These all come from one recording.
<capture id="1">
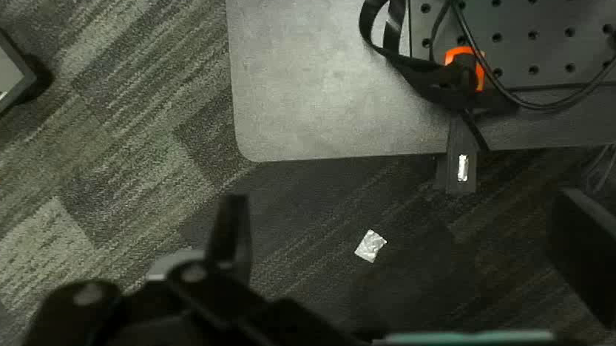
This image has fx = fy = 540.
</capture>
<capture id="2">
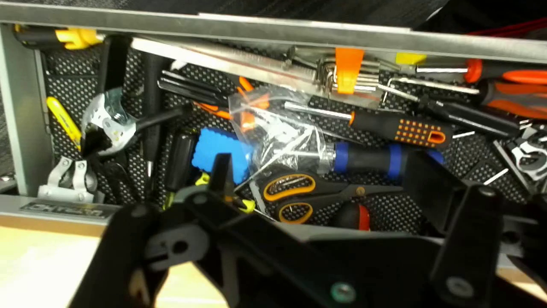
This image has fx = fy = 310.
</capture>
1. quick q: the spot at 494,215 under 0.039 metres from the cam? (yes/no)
No
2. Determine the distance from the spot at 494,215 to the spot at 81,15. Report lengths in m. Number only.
0.36
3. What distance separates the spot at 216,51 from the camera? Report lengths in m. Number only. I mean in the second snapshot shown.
0.32
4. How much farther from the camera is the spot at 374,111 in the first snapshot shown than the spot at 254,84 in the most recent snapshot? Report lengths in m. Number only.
0.12
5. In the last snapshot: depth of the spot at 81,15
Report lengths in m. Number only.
0.30
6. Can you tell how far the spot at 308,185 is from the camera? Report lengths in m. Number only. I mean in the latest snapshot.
0.37
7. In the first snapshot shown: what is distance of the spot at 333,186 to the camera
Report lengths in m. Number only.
1.29
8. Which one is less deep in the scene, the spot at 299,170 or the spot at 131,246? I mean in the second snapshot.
spot at 131,246
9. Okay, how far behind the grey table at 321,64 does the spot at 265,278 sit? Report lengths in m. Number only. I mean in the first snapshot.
0.86
